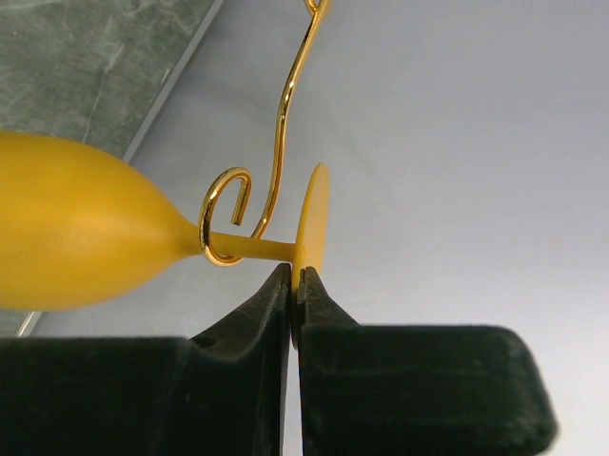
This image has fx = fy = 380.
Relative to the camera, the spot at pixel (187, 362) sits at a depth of 1.3 in.
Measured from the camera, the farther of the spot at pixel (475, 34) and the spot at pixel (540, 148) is the spot at pixel (475, 34).
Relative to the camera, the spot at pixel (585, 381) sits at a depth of 10.5 in.
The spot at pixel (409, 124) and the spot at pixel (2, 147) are 12.4 in apart.
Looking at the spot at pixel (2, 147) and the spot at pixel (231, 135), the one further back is the spot at pixel (231, 135).
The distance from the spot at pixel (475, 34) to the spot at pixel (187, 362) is 16.9 in.
